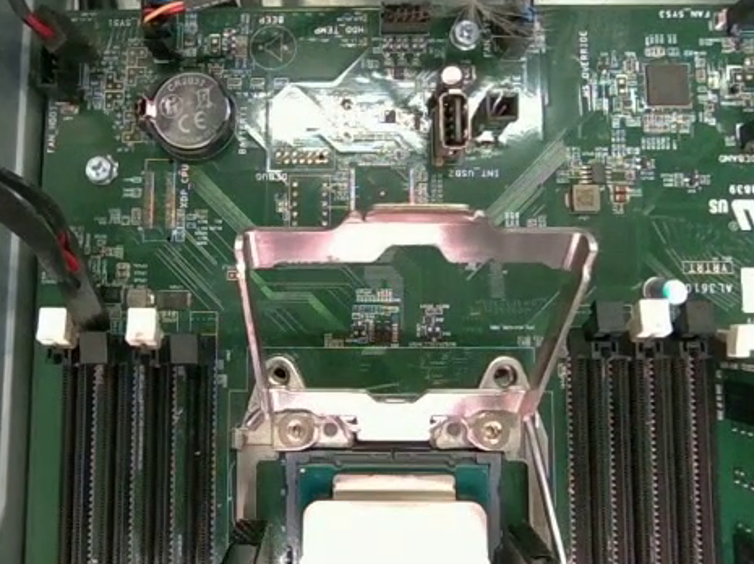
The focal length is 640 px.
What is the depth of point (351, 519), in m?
0.146
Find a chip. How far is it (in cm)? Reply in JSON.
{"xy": [667, 78], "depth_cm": 16.5}
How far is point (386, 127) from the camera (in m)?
0.166
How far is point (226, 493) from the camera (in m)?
0.156
